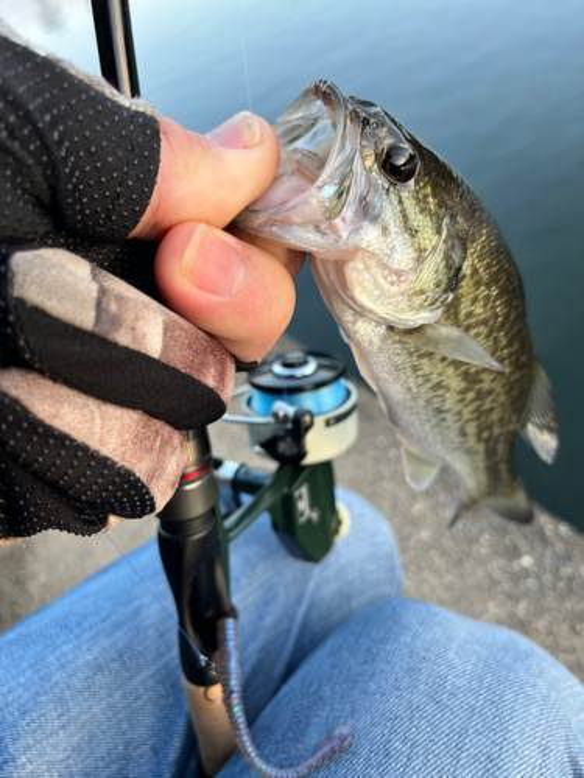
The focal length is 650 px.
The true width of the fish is 58 millimetres.
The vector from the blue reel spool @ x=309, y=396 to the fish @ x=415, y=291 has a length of 105 millimetres.
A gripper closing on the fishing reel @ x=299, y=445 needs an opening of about 57 millimetres.
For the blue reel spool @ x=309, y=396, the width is 54 millimetres.
